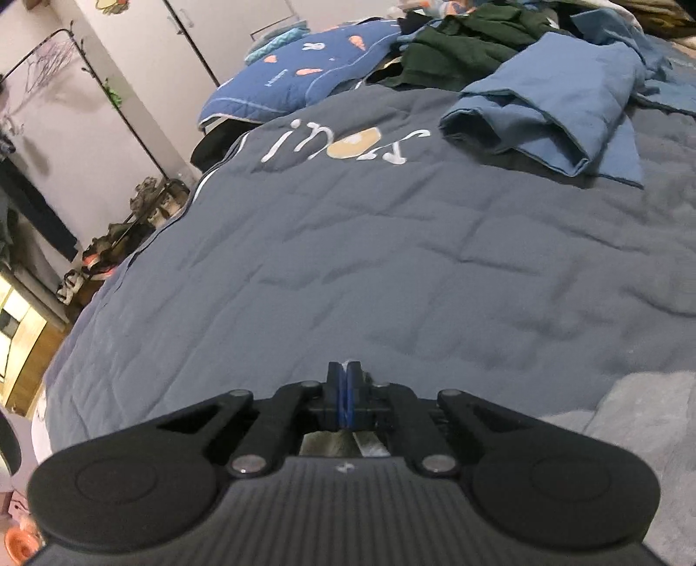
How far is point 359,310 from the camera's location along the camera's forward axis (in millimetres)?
204

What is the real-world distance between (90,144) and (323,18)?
1.599 meters

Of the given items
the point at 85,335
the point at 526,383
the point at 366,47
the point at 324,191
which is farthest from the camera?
the point at 366,47

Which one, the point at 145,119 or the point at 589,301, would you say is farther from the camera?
the point at 145,119

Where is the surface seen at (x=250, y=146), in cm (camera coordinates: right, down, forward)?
(-13.2, -20.4, 40.8)

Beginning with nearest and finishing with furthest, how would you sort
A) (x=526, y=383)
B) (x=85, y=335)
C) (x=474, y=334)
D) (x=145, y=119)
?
(x=526, y=383) < (x=474, y=334) < (x=85, y=335) < (x=145, y=119)

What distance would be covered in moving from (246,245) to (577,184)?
294 millimetres

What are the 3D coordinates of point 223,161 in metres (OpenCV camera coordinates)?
(-0.179, -0.194, 0.430)

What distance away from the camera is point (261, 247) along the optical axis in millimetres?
286

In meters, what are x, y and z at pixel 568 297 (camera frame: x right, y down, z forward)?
(0.124, 0.003, 0.150)

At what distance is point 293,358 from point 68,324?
6.635ft

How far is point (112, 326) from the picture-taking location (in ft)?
1.034

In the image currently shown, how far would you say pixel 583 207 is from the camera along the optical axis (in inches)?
6.93

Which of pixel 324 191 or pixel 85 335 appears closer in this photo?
pixel 324 191

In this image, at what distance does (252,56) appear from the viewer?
726 mm

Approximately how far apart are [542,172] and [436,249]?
0.113 m

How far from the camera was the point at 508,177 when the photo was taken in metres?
0.218

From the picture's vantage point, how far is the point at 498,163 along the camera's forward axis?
228 millimetres

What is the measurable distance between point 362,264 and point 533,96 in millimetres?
195

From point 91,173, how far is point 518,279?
7.032ft

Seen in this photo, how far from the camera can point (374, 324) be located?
0.632 ft

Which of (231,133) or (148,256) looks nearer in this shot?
(148,256)

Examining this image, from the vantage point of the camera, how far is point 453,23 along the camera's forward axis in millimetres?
396
